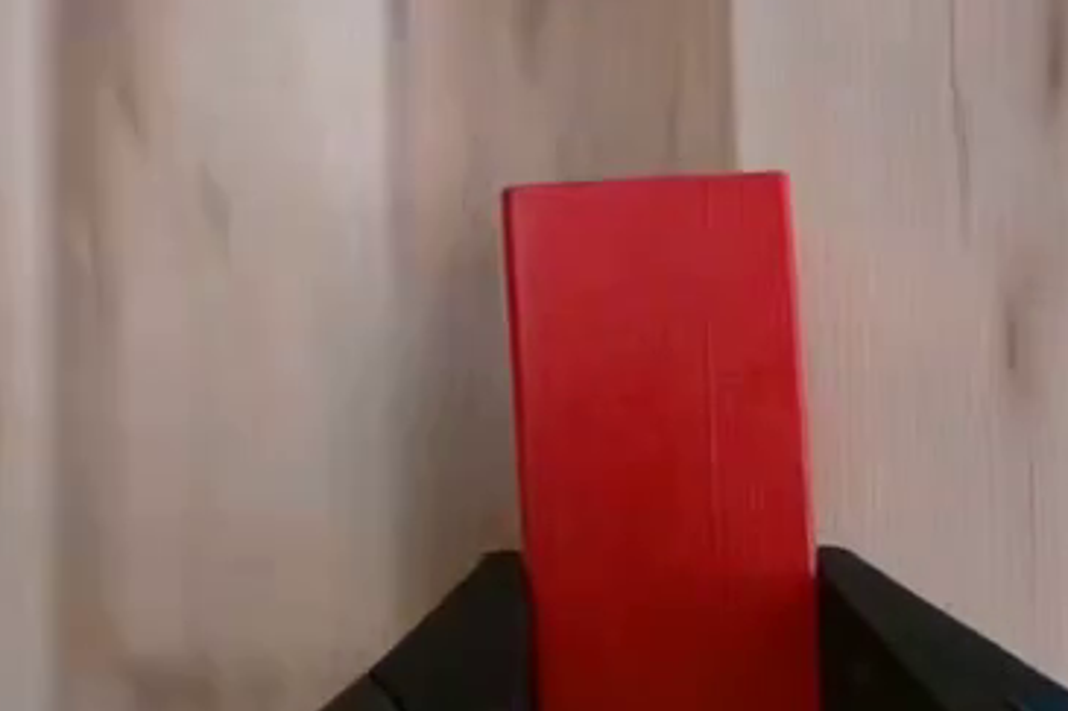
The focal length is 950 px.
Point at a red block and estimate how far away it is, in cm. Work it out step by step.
Pixel: (662, 475)
Edge pixels: (522, 477), (802, 459)
Apparent size = √((802 − 522)² + (477 − 459)²) = 281 px
Physical size ≈ 2.8 cm
Distance = focal length × physical size / apparent size = 950 × 2.8 / 281 = 9.5 cm
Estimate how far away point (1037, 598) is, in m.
0.114
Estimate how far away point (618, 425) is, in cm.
9.6
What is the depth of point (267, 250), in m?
0.118
